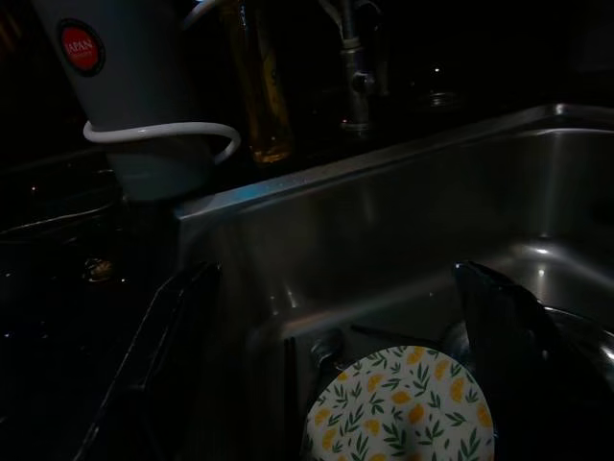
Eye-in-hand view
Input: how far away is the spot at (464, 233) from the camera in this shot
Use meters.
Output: Approximately 0.521 meters.
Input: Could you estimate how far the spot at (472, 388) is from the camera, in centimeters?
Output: 31.7 centimeters from the camera.
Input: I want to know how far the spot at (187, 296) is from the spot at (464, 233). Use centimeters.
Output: Looks like 49.6 centimeters.
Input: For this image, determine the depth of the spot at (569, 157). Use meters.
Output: The spot at (569, 157) sits about 0.470 meters away.
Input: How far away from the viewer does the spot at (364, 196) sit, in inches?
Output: 18.4 inches from the camera.
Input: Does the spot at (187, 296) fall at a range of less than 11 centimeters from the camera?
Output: Yes.
